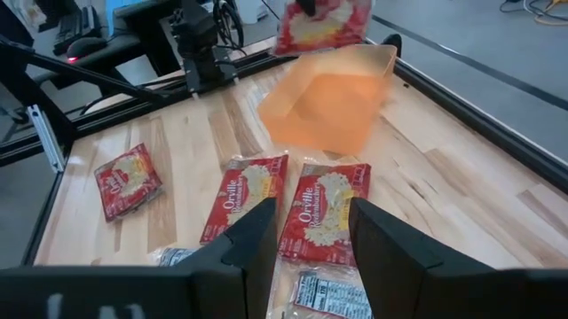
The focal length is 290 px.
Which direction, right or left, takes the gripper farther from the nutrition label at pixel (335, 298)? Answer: left
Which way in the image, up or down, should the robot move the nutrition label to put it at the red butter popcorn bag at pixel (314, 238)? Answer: up
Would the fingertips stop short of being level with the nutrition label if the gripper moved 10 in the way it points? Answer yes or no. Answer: no
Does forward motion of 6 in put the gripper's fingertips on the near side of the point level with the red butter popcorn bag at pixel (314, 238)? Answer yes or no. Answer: yes
